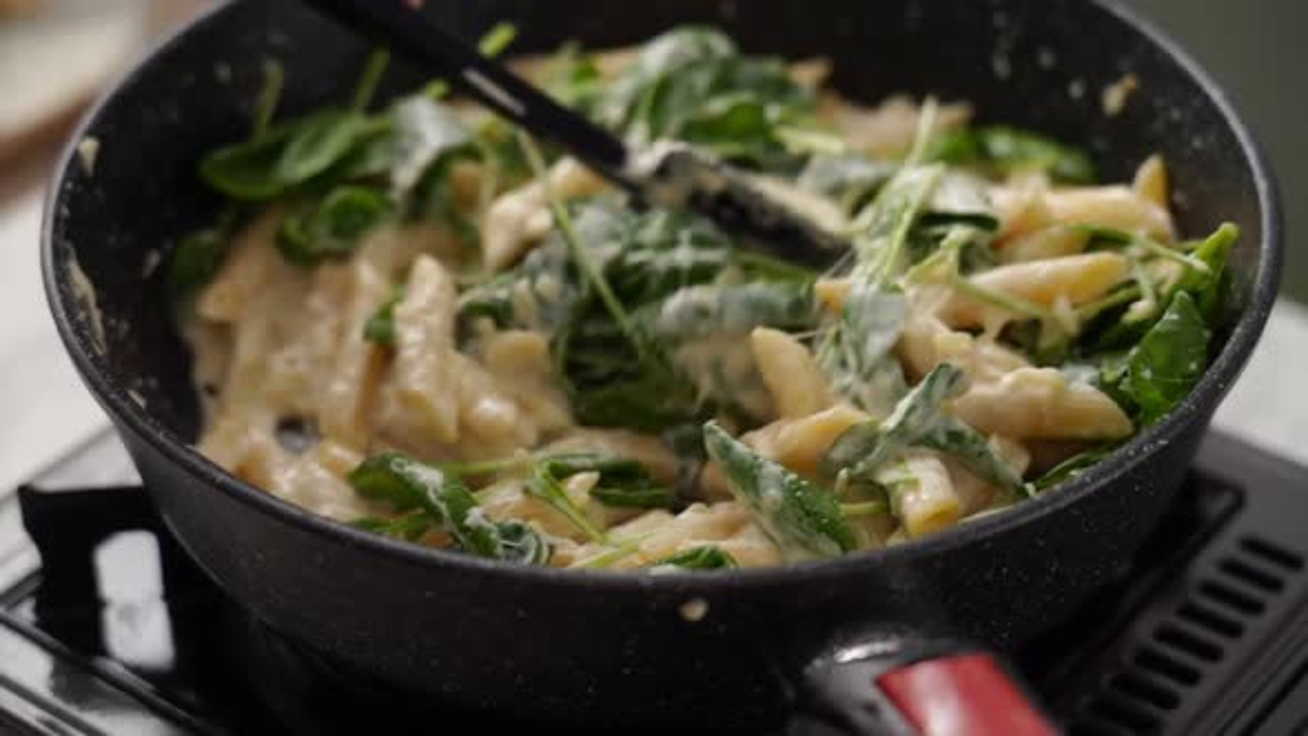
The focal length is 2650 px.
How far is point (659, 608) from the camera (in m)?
0.48
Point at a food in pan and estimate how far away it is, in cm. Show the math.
Position in the image: (677, 329)
Opposite edges: (180, 320), (1227, 311)
Apparent size = sqrt((1227 - 180)^2 + (320 - 311)^2) = 1047 px
Physical size: about 23.5 cm
Distance = focal length * physical size / apparent size = 2650 * 23.5 / 1047 = 59.5 cm
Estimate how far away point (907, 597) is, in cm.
48.8
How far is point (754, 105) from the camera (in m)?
0.65
